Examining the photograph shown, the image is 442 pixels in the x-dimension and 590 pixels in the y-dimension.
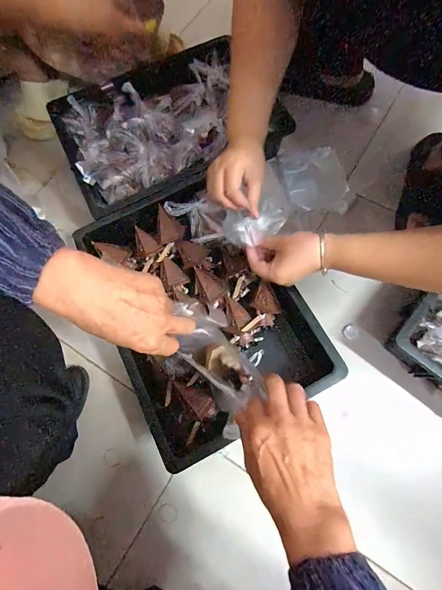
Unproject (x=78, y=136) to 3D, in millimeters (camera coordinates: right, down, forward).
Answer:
(-313, -348, 642)

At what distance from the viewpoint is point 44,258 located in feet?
0.771

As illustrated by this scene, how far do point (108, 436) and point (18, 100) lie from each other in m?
0.716

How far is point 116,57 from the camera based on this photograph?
57.4 centimetres

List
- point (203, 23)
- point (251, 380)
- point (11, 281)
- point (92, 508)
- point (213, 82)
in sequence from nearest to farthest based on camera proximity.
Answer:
point (11, 281) < point (251, 380) < point (92, 508) < point (213, 82) < point (203, 23)

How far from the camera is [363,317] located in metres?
0.565

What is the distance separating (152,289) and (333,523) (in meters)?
0.254

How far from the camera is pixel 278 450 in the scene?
0.276 m

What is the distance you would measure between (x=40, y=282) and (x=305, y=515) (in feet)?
0.954

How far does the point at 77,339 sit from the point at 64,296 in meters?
0.351

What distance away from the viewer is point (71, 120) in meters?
0.620

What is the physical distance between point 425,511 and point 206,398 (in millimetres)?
476

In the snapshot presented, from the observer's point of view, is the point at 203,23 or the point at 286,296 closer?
the point at 286,296

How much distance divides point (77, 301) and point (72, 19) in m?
0.536

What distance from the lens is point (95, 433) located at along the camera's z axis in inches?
20.73

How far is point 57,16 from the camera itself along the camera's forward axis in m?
0.475

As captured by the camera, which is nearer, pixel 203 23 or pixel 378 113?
pixel 378 113

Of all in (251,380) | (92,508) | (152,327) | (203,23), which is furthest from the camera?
(203,23)

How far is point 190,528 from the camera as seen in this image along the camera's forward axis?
492mm

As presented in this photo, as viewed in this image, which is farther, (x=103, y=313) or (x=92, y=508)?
(x=92, y=508)

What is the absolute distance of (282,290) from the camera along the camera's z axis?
53.2 cm

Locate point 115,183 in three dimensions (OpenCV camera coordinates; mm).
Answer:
(-208, -219, 577)

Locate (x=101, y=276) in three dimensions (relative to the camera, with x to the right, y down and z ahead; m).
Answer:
(-0.107, -0.016, 0.261)
